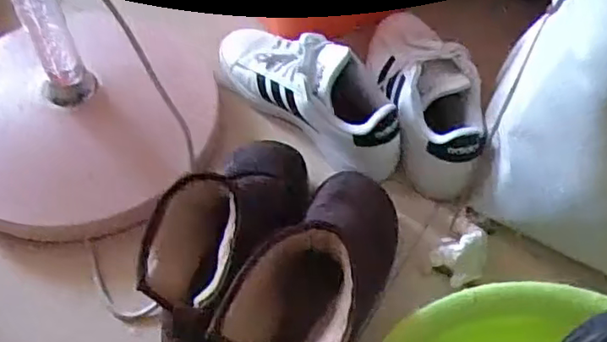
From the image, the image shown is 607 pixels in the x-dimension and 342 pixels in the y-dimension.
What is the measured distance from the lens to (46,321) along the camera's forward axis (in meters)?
0.651

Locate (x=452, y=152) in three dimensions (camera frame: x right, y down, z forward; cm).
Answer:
(16.2, -2.0, 65.8)

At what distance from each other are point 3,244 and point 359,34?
0.533 m

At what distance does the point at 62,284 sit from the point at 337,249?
358 millimetres

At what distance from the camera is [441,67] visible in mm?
729

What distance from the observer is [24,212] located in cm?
68.9

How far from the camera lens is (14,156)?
70.0 cm

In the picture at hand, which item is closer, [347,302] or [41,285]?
[347,302]

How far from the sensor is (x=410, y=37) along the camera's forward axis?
30.40 inches

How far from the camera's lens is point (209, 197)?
52.7cm

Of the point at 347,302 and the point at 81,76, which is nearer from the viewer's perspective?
the point at 347,302

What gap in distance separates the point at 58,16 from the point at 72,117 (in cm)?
13.0

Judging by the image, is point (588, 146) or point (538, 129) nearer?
point (588, 146)

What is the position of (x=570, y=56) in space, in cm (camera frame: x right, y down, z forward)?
(21.7, -9.3, 49.2)

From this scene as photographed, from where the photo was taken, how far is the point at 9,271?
25.90 inches

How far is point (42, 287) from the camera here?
0.665m

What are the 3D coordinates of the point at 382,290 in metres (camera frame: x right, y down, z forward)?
(0.084, 0.128, 0.647)

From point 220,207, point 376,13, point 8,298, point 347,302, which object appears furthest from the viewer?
point 376,13

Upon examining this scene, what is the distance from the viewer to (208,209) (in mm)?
524

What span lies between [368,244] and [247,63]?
0.920 feet

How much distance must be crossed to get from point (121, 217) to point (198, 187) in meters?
0.214

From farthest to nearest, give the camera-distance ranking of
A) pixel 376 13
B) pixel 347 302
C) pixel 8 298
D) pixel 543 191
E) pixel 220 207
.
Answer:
pixel 376 13
pixel 8 298
pixel 543 191
pixel 220 207
pixel 347 302

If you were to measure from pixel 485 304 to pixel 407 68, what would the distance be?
33.1 centimetres
